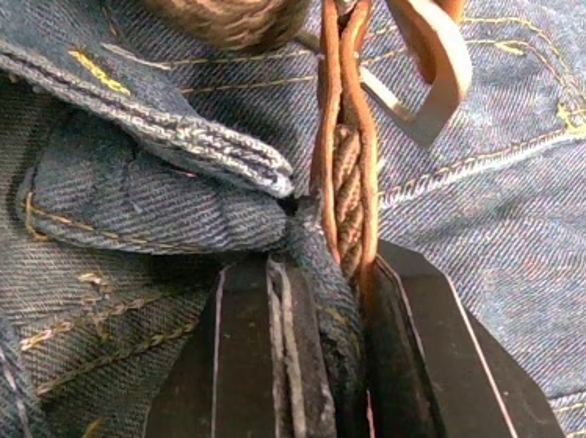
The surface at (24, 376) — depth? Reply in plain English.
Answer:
Relative to the camera, the surface at (24, 376) sits at a depth of 3.4 inches.
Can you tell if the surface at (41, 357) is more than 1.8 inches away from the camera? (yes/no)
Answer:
Yes
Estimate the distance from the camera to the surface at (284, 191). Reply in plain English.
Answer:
The camera is separated from the surface at (284, 191) by 3.4 inches.
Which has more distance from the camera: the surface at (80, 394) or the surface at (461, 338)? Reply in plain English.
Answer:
Measured from the camera, the farther of the surface at (461, 338) and the surface at (80, 394) is the surface at (80, 394).
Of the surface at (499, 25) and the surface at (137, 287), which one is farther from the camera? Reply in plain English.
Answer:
Of the surface at (137, 287) and the surface at (499, 25), the more distant from the viewpoint is the surface at (499, 25).
